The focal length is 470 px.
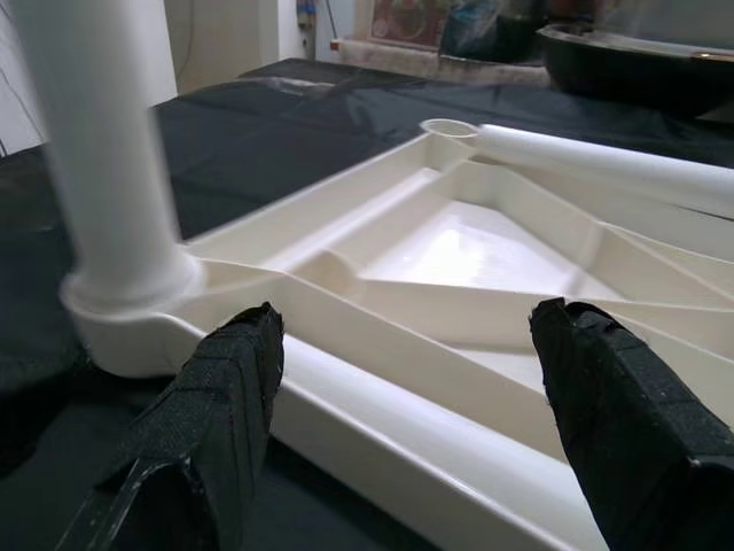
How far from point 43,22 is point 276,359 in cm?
12.9

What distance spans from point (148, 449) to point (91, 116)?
137 mm

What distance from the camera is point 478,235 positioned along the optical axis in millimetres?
341

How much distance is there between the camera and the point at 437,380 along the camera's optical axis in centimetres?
18.3

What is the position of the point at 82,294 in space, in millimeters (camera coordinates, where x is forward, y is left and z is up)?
(189, 114, -8)

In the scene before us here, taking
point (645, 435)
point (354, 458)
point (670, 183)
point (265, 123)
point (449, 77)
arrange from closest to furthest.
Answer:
point (645, 435) → point (354, 458) → point (670, 183) → point (265, 123) → point (449, 77)

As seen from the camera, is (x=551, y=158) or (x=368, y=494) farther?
(x=551, y=158)

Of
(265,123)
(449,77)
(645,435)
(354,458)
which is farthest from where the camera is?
(449,77)

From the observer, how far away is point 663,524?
0.063 meters

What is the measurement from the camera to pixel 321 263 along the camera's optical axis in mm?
230

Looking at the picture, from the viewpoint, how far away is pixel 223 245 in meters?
0.237

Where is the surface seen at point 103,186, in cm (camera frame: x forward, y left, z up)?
(16.8, 9.4, 3.2)

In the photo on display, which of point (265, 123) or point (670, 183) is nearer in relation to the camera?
point (670, 183)

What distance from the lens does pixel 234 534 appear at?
7.2cm

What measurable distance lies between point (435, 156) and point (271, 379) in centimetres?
37.1

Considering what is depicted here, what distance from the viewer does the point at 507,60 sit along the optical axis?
1083 millimetres

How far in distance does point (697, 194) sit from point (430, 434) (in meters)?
0.285

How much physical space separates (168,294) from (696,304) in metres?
0.268

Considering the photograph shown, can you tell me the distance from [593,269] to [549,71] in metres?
0.698

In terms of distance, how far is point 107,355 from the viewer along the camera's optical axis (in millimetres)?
195

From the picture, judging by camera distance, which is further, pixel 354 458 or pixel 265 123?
pixel 265 123

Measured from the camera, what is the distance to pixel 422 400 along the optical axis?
176 mm

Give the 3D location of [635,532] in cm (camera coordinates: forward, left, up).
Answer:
(6.8, -3.9, -3.7)
